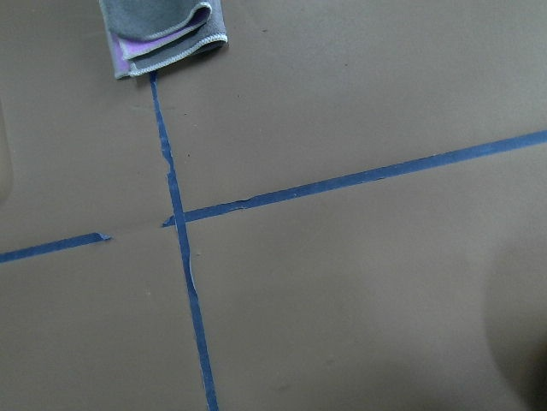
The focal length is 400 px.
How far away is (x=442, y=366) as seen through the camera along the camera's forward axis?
0.334 m

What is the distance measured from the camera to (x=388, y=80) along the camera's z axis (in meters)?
0.351

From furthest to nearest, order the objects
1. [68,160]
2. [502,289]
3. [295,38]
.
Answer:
[68,160] → [295,38] → [502,289]

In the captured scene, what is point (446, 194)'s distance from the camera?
339 millimetres

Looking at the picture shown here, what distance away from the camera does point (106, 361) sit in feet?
1.280

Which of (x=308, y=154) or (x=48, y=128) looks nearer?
(x=308, y=154)

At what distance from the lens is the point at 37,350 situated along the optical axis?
40.4cm

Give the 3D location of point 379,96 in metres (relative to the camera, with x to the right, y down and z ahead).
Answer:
(0.093, -0.096, 0.352)

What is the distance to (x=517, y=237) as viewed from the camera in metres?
0.327

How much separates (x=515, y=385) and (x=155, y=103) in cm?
40.8

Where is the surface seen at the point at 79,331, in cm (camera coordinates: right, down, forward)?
(-19.6, 12.8, 39.7)

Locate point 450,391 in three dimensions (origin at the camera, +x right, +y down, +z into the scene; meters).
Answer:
(0.148, 0.158, 0.332)

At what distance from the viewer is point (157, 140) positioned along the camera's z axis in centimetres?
38.9

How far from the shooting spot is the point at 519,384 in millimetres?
323

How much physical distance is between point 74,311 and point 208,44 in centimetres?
29.5

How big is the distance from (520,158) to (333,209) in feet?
0.524

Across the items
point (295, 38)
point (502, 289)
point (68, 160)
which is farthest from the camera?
point (68, 160)

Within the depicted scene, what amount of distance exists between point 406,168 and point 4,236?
0.412 metres

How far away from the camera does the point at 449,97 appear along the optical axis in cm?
34.1

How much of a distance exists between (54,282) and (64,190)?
94 millimetres

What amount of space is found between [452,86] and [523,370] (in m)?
0.244

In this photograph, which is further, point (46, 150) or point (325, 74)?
point (46, 150)

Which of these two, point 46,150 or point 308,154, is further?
point 46,150
